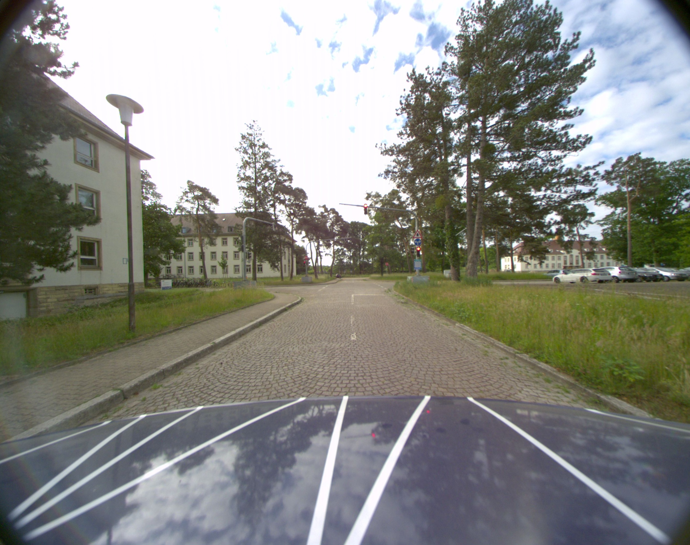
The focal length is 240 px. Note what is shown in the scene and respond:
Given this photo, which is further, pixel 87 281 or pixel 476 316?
pixel 87 281

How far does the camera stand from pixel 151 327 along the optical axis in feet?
21.6

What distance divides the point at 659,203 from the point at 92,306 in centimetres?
10133

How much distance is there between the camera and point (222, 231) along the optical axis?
51.5m

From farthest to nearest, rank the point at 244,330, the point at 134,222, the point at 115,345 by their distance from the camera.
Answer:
the point at 134,222
the point at 244,330
the point at 115,345

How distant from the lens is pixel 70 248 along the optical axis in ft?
34.5

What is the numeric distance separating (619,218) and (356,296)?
8759 cm

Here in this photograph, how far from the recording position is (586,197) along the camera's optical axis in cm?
1692

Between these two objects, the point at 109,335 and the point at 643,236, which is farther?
the point at 643,236

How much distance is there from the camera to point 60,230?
694 centimetres

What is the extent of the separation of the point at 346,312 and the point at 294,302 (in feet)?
15.3

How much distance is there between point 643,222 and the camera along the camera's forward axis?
58.7 metres

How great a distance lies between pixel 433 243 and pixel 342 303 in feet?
139

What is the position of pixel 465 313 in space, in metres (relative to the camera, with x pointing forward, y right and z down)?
(7.57, 3.74, 1.20)

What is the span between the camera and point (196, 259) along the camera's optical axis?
2416 inches

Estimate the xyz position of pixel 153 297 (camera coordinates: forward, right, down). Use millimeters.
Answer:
(19511, -15494, 1807)

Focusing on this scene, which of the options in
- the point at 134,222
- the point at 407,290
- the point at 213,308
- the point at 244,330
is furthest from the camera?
the point at 134,222

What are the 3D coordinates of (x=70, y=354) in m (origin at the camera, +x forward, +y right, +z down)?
(4.48, -5.10, 1.47)

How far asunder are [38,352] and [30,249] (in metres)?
6.76

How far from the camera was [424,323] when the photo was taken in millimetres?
7963

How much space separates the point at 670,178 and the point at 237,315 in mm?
96596

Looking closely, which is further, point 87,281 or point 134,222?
point 134,222

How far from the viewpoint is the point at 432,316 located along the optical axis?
30.1ft
